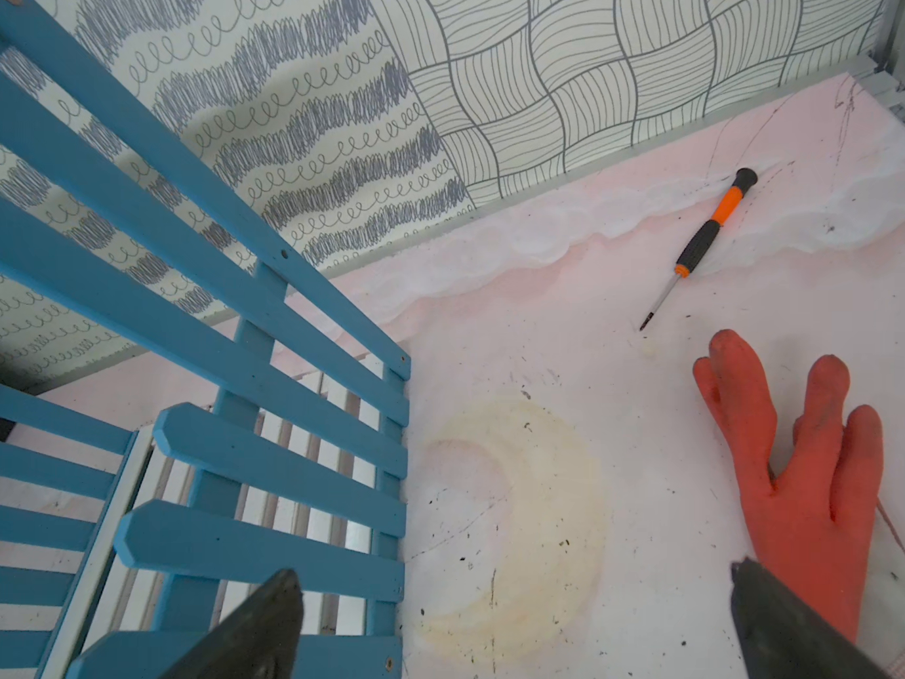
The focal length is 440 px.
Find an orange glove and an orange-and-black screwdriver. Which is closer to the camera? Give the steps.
Orange glove: at (807, 510), depth ~ 20.4 cm
Orange-and-black screwdriver: at (746, 176), depth ~ 32.9 cm
Depths: 20.4 < 32.9
Answer: orange glove
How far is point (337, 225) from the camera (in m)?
0.457
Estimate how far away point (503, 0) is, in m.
0.326
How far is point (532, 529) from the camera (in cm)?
27.1
